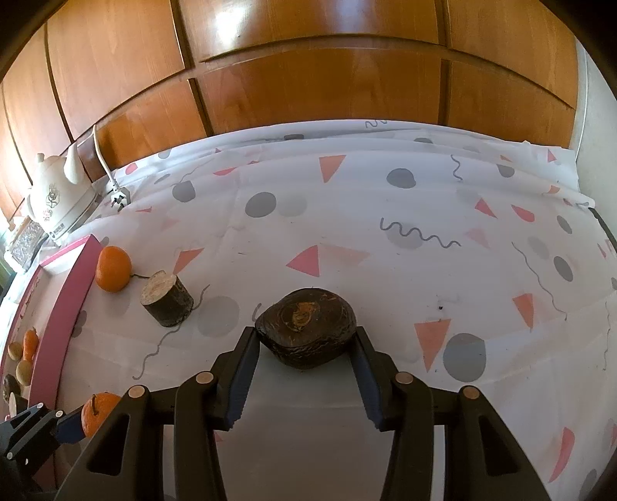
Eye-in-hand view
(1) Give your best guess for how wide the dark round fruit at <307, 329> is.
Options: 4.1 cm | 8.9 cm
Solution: 4.1 cm
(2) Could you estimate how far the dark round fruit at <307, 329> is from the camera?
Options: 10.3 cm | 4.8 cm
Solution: 10.3 cm
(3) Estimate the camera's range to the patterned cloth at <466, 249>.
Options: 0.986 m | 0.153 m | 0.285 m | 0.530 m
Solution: 0.153 m
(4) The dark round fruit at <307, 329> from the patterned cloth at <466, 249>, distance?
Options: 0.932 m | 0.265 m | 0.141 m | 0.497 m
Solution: 0.141 m
